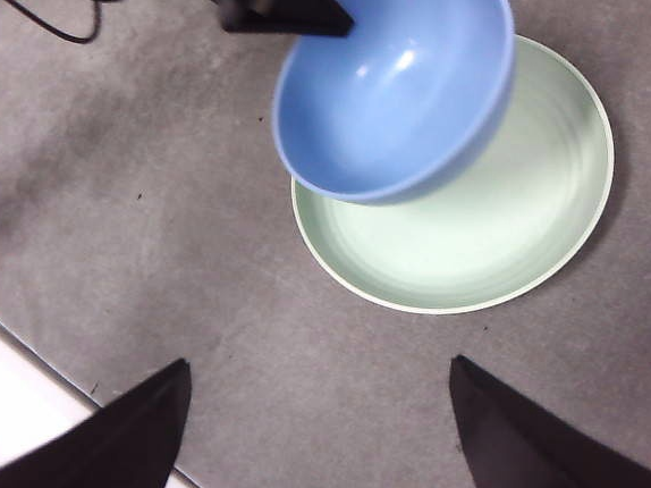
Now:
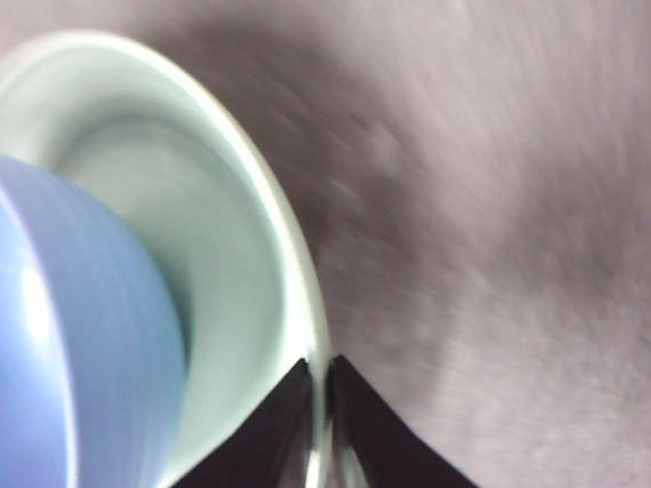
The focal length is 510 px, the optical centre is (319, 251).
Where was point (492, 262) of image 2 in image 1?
[648, 186]
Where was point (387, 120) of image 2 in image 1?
[609, 111]
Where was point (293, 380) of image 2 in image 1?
on the gripper
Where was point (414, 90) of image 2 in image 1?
[628, 102]
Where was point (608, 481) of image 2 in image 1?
out of view
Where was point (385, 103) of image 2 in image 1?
[610, 103]
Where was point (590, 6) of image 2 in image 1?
out of view
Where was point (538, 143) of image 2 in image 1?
out of view
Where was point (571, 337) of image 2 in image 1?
out of view
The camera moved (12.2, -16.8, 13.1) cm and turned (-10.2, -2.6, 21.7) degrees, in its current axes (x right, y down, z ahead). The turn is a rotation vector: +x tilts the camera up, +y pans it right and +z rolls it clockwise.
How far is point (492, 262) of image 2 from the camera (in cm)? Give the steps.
Match in image 1: (648, 186)
Lens distortion: small
Corrected for the turn = (648, 186) rotated by (10.2, 2.6, -21.7) degrees = (633, -46)
Shift in y = -46 - 262 = -308 px
Pixels from centre = -46 - 251 = -297 px
Depth = (focal length · move down - pixels from centre · move ahead) / shift = (510 · (-16.8) - (-297) · 13.1) / (-308) = (-8568 - (-3890.7)) / (-308) = -4677.3 / (-308) = 15.2 cm
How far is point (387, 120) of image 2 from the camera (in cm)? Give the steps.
Match in image 1: (609, 111)
Lens distortion: small
Corrected for the turn = (609, 111) rotated by (10.2, 2.6, -21.7) degrees = (568, -113)
Shift in y = -113 - 120 = -233 px
Pixels from centre = -113 - 251 = -364 px
Depth = (focal length · move down - pixels from centre · move ahead) / shift = (510 · (-16.8) - (-364) · 13.1) / (-233) = (-8568 - (-4768.4)) / (-233) = -3799.6 / (-233) = 16.3 cm
